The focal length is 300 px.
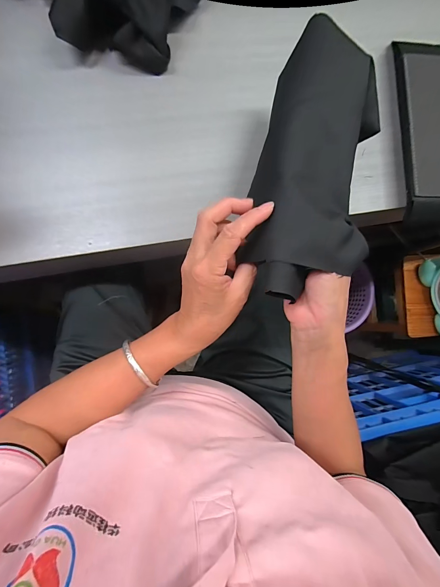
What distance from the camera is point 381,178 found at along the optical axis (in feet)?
1.55

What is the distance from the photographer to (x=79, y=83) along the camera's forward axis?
412mm

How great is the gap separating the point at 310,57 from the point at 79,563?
1.586ft

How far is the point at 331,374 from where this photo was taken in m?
0.32

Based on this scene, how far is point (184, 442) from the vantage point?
0.29 m

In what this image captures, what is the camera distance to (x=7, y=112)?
0.39 m

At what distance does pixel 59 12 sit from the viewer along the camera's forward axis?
0.36m

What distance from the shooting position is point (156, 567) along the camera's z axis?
16.9cm

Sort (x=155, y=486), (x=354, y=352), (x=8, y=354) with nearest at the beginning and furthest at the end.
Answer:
(x=155, y=486) → (x=8, y=354) → (x=354, y=352)

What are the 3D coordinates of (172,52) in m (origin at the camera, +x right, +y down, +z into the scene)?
(-0.069, -0.353, 0.435)

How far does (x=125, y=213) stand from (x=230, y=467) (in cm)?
33.8

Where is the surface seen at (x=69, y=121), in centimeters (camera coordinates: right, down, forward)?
(-20.4, -23.3, 40.4)

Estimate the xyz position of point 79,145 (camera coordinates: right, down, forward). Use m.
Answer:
(-0.192, -0.202, 0.407)

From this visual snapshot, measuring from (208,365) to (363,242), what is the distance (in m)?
0.34

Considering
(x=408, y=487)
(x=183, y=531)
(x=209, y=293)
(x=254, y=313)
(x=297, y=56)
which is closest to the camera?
(x=183, y=531)

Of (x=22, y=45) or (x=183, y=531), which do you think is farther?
(x=22, y=45)

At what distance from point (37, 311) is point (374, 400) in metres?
0.94

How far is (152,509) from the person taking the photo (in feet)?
0.68

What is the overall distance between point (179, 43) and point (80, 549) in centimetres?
58.0

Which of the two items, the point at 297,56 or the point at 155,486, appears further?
the point at 297,56

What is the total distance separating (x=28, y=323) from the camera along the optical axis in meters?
0.82

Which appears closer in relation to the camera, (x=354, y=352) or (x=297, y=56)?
(x=297, y=56)

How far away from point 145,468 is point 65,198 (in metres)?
0.35
